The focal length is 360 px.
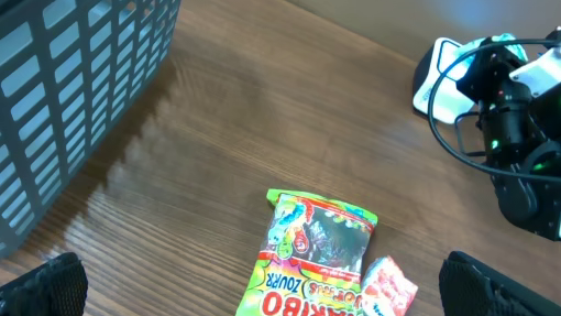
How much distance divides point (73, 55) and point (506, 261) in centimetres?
57.3

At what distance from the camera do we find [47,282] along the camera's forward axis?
0.257 ft

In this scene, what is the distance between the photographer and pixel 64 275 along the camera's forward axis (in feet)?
0.278

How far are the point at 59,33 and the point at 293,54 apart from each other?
1.450 ft

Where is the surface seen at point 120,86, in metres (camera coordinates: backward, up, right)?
(-0.345, 0.071, -0.159)

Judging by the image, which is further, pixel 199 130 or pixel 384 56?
pixel 384 56

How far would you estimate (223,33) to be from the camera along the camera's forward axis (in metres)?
0.577

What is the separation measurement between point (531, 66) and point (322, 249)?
1.091 ft

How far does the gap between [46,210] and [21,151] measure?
0.145 meters

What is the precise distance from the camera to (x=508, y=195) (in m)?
0.394

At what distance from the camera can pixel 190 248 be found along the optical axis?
0.380 meters

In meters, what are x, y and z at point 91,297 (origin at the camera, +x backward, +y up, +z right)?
(-0.327, -0.130, -0.176)

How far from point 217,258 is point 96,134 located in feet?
0.587

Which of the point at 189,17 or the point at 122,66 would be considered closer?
the point at 122,66

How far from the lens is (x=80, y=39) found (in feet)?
0.737

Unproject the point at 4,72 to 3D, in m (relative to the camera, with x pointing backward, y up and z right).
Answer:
(-0.171, 0.043, -0.139)

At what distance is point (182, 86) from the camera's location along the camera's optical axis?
490mm

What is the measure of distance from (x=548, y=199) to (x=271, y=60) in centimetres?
40.7

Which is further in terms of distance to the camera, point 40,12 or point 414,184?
point 414,184

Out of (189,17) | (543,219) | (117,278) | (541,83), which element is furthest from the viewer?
(189,17)

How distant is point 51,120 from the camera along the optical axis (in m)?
0.243

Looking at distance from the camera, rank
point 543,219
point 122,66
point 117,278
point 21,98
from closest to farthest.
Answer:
point 21,98, point 122,66, point 117,278, point 543,219

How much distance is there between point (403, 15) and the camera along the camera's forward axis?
0.649 metres
